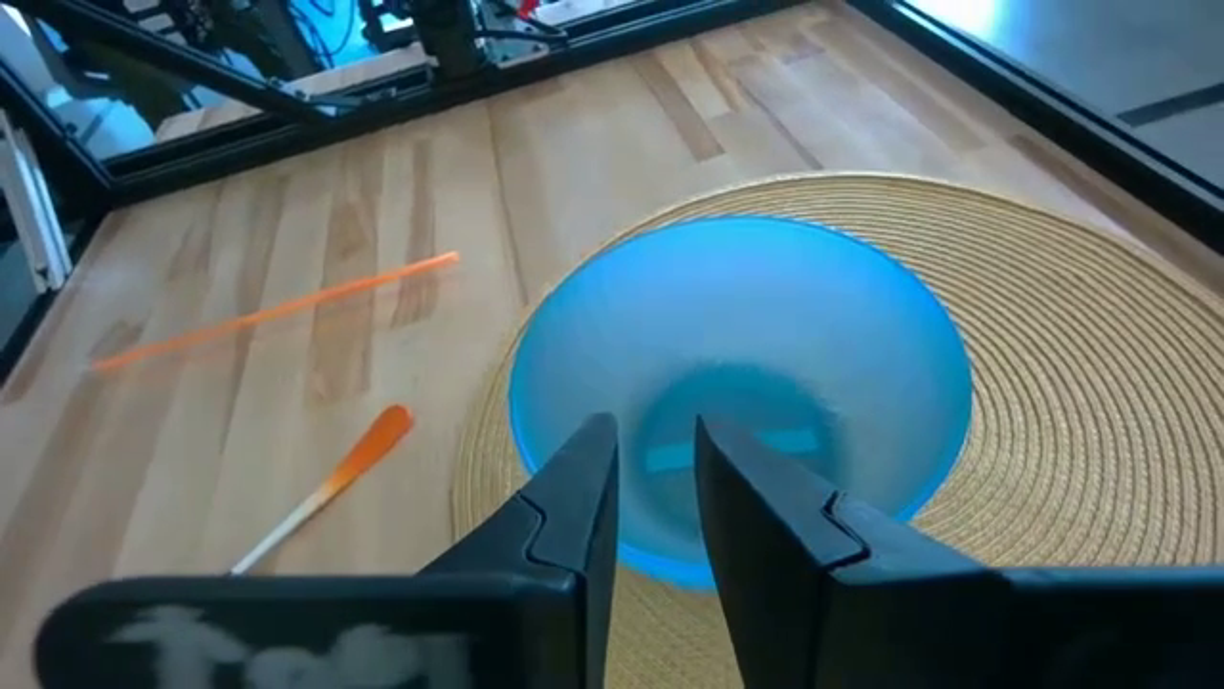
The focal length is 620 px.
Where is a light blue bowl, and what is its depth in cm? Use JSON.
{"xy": [750, 318], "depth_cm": 31.2}
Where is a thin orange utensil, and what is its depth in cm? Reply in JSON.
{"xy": [393, 423], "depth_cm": 34.1}
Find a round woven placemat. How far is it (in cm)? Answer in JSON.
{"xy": [1081, 487], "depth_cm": 24.8}
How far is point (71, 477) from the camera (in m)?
0.36
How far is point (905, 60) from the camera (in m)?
0.49
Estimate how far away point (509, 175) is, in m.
0.49
